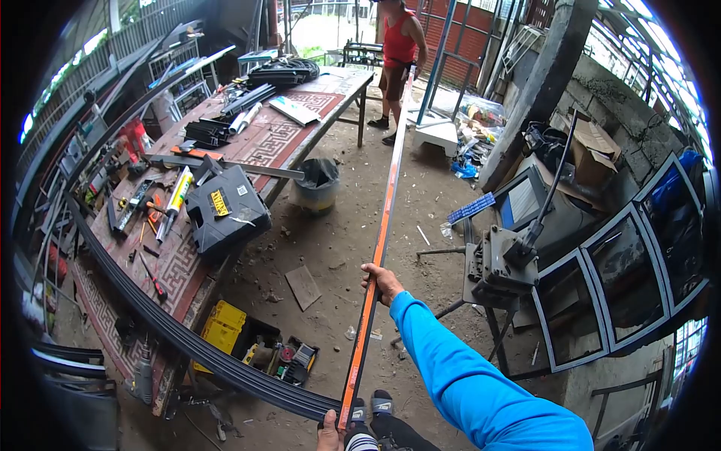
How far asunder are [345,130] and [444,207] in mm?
1320

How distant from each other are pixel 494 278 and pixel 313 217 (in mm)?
1307

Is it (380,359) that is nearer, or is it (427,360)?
(427,360)

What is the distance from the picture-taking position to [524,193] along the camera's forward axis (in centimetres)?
132.5

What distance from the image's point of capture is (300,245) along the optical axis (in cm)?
157.4

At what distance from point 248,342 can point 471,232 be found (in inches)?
66.76

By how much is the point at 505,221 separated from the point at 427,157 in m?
0.982

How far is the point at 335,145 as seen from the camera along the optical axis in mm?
2201

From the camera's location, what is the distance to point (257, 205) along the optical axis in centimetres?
67.7

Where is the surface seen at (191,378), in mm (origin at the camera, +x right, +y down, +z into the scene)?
(-706, 618, 581)

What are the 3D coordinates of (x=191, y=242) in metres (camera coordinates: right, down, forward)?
(-0.634, 0.057, 0.669)

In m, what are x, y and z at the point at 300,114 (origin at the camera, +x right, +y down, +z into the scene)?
(-0.353, -0.617, 1.124)

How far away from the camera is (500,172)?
5.478 feet

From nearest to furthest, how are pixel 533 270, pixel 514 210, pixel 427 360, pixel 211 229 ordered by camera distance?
1. pixel 427 360
2. pixel 211 229
3. pixel 533 270
4. pixel 514 210

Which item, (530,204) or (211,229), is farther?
(530,204)

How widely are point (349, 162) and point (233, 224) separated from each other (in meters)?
1.568

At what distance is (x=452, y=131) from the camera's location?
218.2cm

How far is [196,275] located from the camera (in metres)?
0.608

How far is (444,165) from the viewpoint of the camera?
2.086 meters

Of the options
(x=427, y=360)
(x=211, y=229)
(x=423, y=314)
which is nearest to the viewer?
(x=427, y=360)

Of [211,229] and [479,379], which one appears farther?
[211,229]

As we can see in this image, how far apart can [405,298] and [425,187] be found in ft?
5.353

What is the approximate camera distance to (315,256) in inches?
60.11
